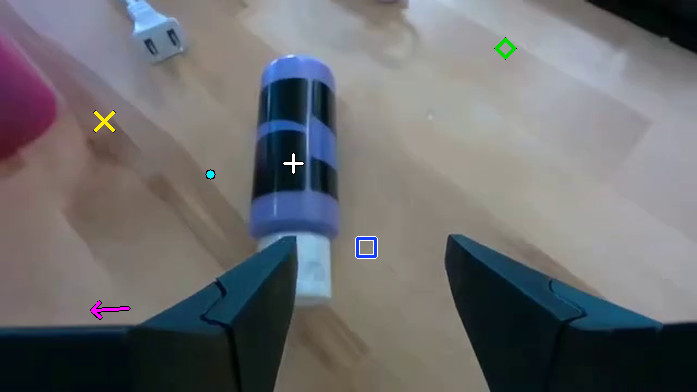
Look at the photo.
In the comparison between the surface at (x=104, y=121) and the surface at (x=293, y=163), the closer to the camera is the surface at (x=293, y=163).
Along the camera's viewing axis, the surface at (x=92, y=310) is 143 mm out.
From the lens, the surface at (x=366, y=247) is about 147 mm away.
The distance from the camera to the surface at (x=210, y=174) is 165 mm.
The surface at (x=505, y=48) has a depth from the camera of 186 mm.
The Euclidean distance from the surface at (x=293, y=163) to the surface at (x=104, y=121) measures 122 mm.
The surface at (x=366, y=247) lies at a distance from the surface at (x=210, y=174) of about 80 mm.
